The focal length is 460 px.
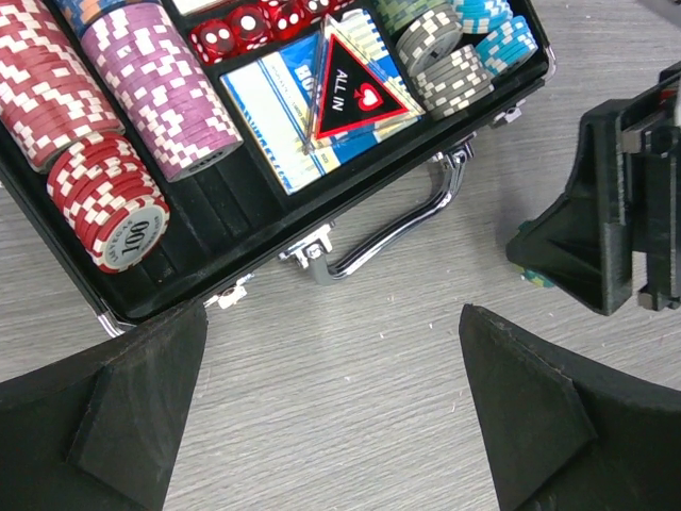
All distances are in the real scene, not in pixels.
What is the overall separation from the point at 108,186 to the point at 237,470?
0.522 ft

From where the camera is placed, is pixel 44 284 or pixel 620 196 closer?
pixel 620 196

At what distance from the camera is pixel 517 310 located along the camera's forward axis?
31.5 cm

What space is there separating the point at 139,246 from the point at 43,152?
2.09 inches

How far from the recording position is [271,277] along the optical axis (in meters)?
0.25

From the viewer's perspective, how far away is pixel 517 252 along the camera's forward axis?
28.3cm

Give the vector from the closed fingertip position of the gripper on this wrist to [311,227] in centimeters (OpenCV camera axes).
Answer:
(-1.1, -3.2, 7.6)

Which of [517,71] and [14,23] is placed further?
[517,71]

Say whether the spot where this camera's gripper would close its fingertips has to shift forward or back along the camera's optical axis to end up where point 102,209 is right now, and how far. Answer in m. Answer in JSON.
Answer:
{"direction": "forward", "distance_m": 0.034}

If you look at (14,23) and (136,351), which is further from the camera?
(14,23)

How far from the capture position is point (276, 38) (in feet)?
0.77

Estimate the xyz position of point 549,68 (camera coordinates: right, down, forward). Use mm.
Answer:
(131, -117, 287)

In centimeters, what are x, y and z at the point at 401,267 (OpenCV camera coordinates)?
(3.7, 0.8, 28.3)

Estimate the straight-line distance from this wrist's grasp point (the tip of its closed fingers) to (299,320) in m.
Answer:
0.11

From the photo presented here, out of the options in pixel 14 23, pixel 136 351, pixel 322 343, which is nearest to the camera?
pixel 136 351

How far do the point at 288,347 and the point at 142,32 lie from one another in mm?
167

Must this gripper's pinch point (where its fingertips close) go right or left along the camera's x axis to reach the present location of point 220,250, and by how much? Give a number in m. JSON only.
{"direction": "left", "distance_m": 0.052}

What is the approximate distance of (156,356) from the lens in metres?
0.11

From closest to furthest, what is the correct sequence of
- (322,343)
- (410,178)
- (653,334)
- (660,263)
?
(660,263) → (322,343) → (410,178) → (653,334)

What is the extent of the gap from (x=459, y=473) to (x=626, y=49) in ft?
1.14

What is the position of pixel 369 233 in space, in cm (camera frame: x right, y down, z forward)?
(1.7, -1.3, 27.6)

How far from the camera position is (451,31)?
24.8 cm

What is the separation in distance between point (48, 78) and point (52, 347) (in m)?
0.12

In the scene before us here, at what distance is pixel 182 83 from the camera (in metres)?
0.19

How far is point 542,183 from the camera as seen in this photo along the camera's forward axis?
327mm

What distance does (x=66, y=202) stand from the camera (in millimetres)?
183

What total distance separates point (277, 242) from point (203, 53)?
0.10 m
